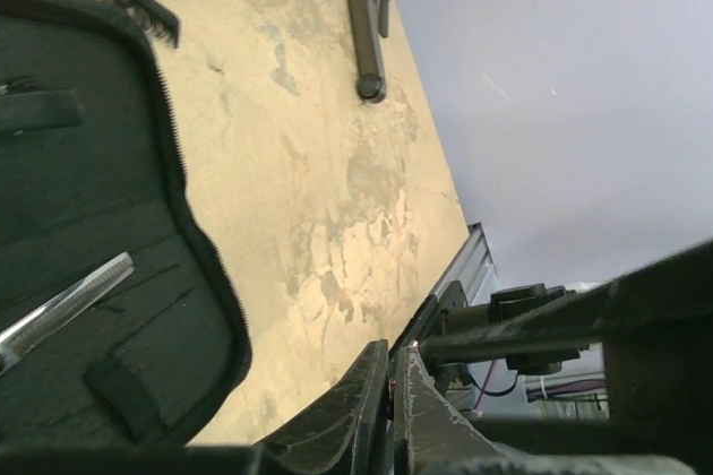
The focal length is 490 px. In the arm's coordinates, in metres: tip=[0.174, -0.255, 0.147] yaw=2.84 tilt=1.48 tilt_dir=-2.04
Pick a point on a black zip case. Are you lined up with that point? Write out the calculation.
Black zip case: pixel (60, 172)
Spot straight below the gripper: (116, 408)
Gap right in the picture: about -0.057 m
Gap up in the picture: about 0.082 m
Picture right, in the arm's axes = (cos(yaw), sin(yaw)) = (cos(2.84), sin(2.84)) = (-0.955, 0.297)
Picture up, in the arm's axes = (-sin(yaw), cos(yaw)) = (-0.297, -0.955)
Move = gap right * picture right + gap up * picture up = -0.057 * (-0.955, 0.297) + 0.082 * (-0.297, -0.955) = (0.030, -0.095) m
Goal = tip + move = (0.174, -0.255) + (0.030, -0.095) = (0.204, -0.350) m
Distance to move = sqrt(0.030^2 + (-0.095)^2) = 0.100 m
Lined up (within 0.02 m)? 0.100 >= 0.02, so no
